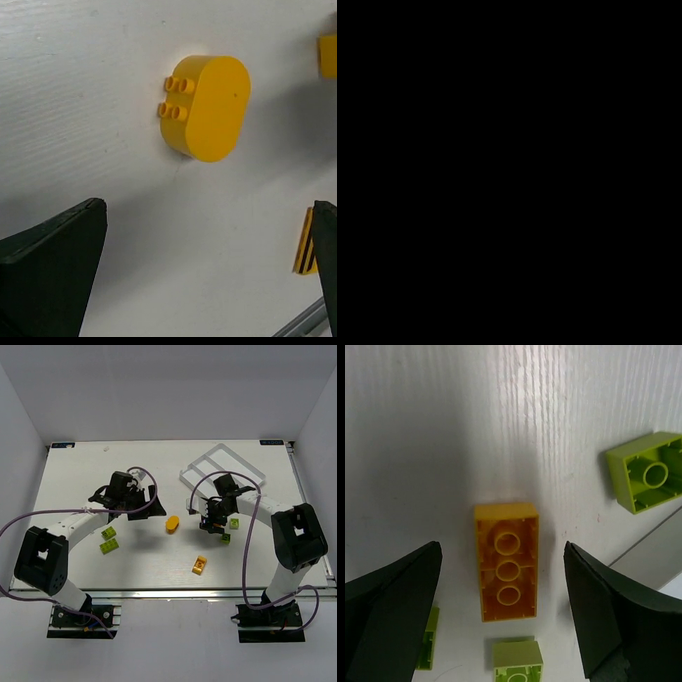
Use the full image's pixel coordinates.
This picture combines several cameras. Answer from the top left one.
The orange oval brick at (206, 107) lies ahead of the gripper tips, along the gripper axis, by 8.3 cm.
